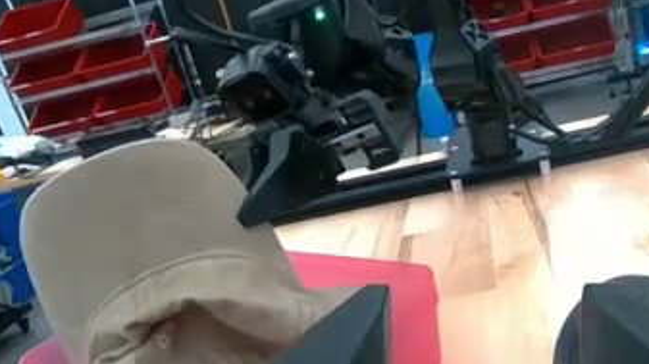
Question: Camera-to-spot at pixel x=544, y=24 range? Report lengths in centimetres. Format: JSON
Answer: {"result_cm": 342.4}

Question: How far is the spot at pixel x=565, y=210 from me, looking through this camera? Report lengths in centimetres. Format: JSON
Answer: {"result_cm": 59.5}

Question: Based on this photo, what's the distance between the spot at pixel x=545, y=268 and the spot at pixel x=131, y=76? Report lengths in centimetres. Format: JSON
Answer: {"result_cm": 371.9}

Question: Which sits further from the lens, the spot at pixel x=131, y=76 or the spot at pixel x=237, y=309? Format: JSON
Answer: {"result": "spot at pixel x=131, y=76"}

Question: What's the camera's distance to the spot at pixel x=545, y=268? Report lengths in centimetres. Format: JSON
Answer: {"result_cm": 50.2}

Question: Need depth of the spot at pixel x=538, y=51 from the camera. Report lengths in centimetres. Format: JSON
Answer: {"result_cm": 351.6}

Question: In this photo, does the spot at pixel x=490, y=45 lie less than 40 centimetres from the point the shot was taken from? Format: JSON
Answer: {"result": false}

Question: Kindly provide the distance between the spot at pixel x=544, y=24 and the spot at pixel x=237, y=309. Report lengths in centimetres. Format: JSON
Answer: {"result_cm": 344.5}

